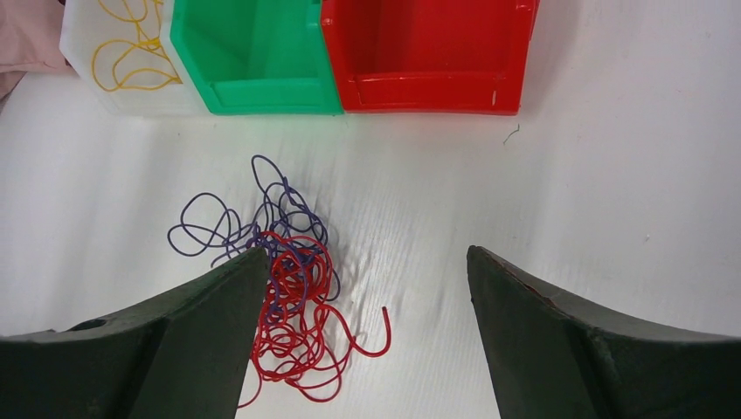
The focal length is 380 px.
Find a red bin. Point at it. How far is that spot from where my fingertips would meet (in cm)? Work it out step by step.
Where the fingertips would meet: pixel (364, 253), depth: about 15.0 cm
Red bin: pixel (428, 54), depth: about 28.5 cm
Forward = object depth - fingertip depth = 28.5 - 15.0 = 13.5 cm
Right of the fingertips: about 4.7 cm
Down from the fingertips: about -13.5 cm
Total distance = sqrt(forward^2 + right^2 + down^2) = sqrt(13.5^2 + 4.7^2 + (-13.5)^2) = 19.7 cm
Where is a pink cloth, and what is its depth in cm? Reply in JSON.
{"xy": [29, 50], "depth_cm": 39.5}
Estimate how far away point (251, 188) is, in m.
0.33
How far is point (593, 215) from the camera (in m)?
0.24
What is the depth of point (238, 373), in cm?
11.6
